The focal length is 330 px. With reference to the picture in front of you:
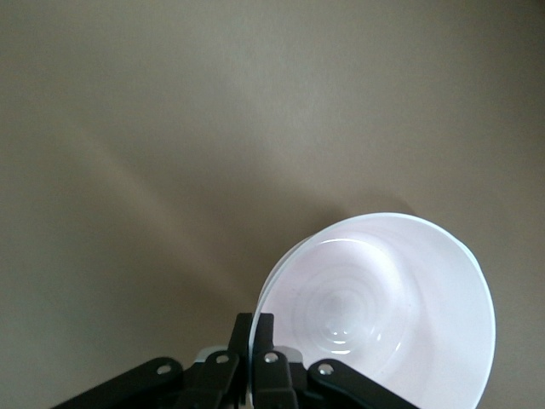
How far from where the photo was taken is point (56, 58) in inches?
11.32

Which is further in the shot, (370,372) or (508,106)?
(508,106)

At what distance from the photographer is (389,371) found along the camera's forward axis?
0.181m

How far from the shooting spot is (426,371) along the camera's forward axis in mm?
171

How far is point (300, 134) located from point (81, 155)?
0.666 feet

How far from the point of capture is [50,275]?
32.5 cm

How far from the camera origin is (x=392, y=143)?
300 mm

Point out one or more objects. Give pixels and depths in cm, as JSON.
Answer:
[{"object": "pink bowl", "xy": [383, 308], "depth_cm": 19.2}]

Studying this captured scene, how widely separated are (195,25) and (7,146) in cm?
20.6

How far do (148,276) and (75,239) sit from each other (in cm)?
7.9

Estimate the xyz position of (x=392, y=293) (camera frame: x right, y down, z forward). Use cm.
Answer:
(6.8, 4.9, 19.0)

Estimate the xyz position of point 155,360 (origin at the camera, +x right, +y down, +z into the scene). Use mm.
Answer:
(-41, 52, 111)

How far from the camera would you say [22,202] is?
0.311 meters

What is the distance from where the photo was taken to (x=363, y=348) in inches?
7.53

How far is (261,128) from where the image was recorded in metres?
0.298

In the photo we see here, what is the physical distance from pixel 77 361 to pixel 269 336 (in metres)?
0.308

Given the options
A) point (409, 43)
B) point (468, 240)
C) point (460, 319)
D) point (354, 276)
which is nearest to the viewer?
point (460, 319)

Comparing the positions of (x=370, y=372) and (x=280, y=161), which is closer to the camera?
(x=370, y=372)
